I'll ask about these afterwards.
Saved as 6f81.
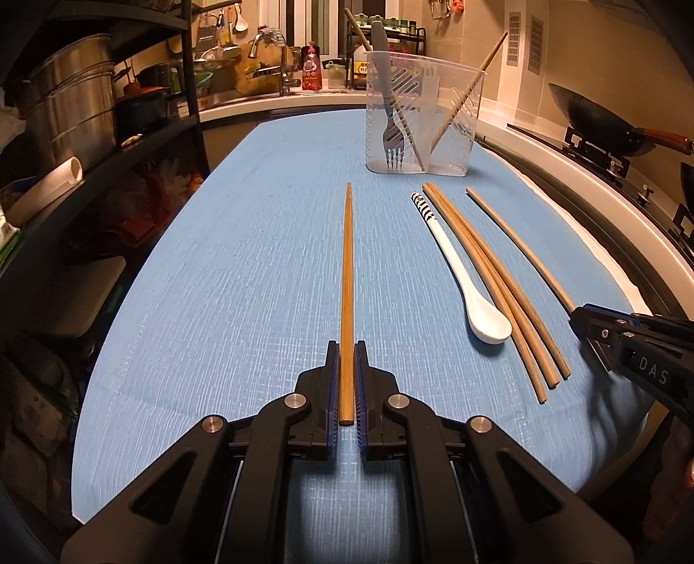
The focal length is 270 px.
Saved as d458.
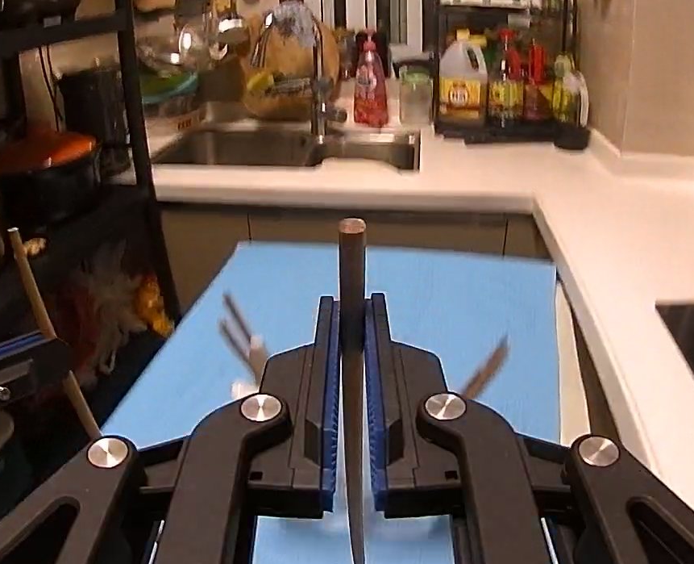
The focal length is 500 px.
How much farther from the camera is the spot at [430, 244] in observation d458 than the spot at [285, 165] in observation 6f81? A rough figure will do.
66 cm
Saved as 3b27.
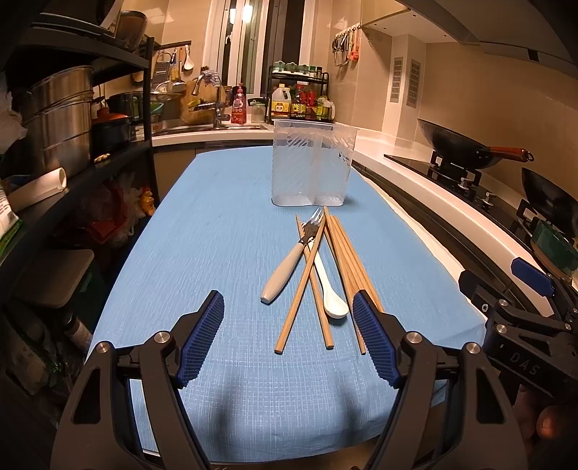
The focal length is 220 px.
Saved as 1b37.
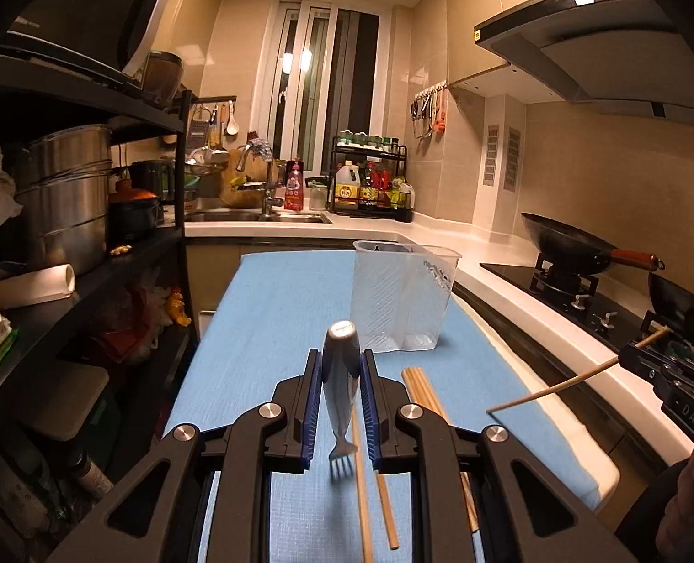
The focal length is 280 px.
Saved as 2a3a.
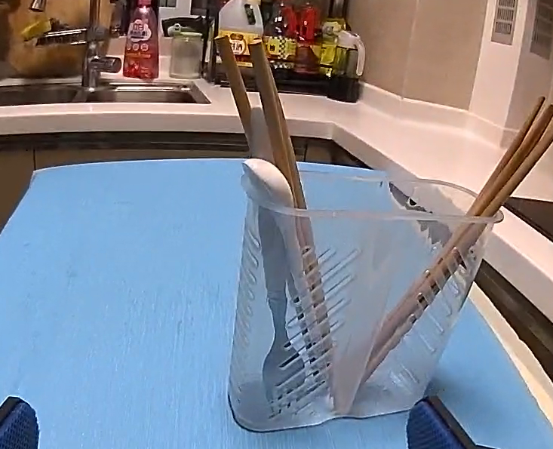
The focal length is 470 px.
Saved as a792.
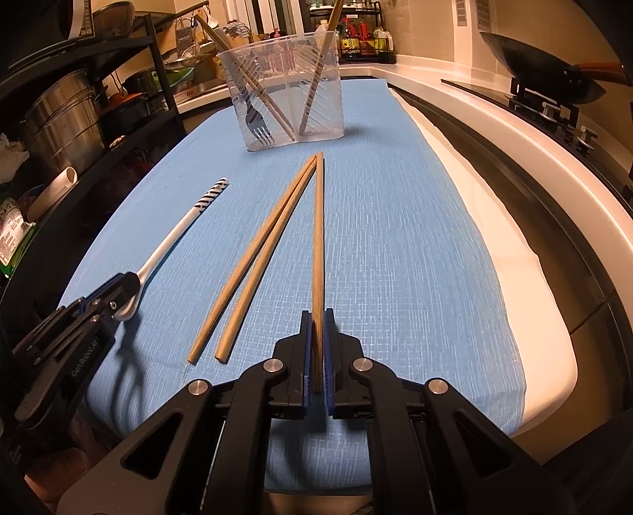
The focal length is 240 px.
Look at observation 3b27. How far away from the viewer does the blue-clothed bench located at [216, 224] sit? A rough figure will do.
33 cm
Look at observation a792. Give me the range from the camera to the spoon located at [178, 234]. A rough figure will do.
20 cm
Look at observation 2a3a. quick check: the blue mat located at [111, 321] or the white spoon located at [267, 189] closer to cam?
the white spoon
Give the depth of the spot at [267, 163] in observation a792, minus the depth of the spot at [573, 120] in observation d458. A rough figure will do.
-85 cm
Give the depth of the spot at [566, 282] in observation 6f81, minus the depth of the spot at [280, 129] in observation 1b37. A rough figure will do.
-125 cm
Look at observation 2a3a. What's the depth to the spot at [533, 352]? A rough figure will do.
40 cm
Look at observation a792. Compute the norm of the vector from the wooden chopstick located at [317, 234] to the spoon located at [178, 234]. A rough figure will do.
13 cm
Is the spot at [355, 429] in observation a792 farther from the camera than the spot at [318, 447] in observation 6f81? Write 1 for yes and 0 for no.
1
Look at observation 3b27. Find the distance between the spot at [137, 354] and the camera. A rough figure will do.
6 cm
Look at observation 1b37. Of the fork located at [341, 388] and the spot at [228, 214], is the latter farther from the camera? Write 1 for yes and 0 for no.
1
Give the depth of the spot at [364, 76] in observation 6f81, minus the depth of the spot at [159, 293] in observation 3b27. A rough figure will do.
80 cm
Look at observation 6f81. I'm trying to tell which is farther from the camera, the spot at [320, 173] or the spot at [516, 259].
the spot at [320, 173]
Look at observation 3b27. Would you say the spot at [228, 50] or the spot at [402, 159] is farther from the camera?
the spot at [228, 50]
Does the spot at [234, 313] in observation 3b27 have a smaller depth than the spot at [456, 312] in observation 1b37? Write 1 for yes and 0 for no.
1
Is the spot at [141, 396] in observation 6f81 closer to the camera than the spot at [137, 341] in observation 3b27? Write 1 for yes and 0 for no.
1
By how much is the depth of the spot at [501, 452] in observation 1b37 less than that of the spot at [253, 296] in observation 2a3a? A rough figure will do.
19 cm
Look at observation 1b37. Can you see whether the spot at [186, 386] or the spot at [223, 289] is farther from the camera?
the spot at [223, 289]
